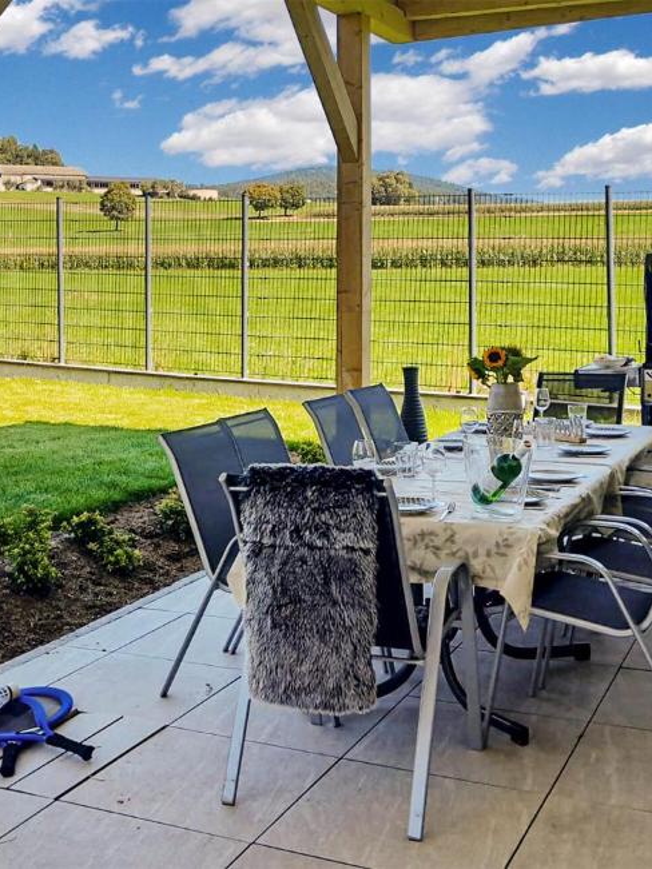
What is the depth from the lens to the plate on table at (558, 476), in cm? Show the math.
Opposite edges: (529, 475), (581, 476)
Real size parallel to the image plane ~ 17.6 cm
Size in the image = sqrt((581 - 529)**2 + (476 - 475)**2) = 52 px
Focal length ~ 1250 px
Distance = focal length * real size / size in the image = 1250 * 17.6 / 52 = 423.1 cm
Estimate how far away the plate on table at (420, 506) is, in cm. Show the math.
Opposite edges: (397, 506), (443, 506)
Real size parallel to the image plane ~ 13.1 cm
Size in the image = 443 - 397 = 46 px
Distance = focal length * real size / size in the image = 1250 * 13.1 / 46 = 356.0 cm
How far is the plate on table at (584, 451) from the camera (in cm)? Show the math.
Opposite edges: (559, 451), (609, 450)
Real size parallel to the image plane ~ 19.5 cm
Size in the image = sqrt((609 - 559)**2 + (451 - 450)**2) = 50 px
Distance = focal length * real size / size in the image = 1250 * 19.5 / 50 = 487.5 cm
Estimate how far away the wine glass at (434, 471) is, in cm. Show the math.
Opposite edges: (430, 441), (438, 500)
Real size parallel to the image plane ~ 19.7 cm
Size in the image = sqrt((438 - 430)**2 + (500 - 441)**2) = 60 px
Distance = focal length * real size / size in the image = 1250 * 19.7 / 60 = 410.4 cm
